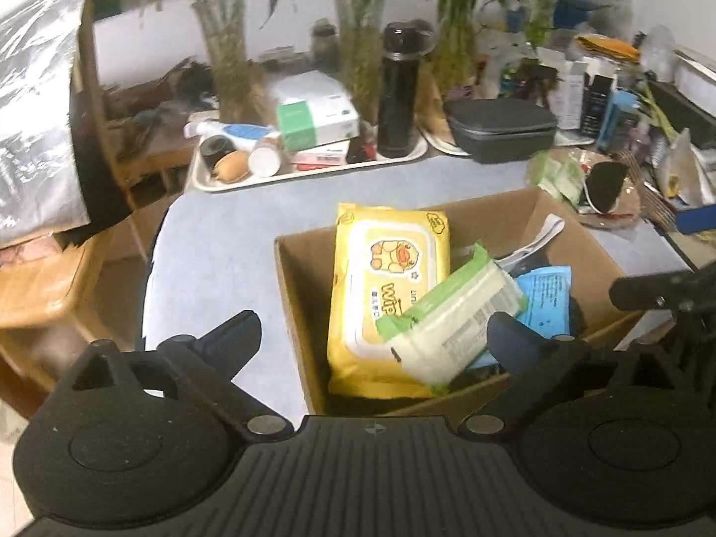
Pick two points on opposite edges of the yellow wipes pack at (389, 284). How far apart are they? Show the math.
True size: about 13.6 cm
Edges: (381, 398), (395, 210)
Size in the image = sqrt((395 - 381)^2 + (398 - 210)^2) = 189 px
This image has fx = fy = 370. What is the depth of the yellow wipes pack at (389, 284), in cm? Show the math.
Depth = focal length * true size / size in the image = 370 * 13.6 / 189 = 26.6 cm
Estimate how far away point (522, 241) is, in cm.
37.6
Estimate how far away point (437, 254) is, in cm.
26.5
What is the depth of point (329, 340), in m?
0.240
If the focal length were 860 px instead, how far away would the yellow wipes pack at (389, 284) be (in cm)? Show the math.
Depth = focal length * true size / size in the image = 860 * 13.6 / 189 = 61.9 cm
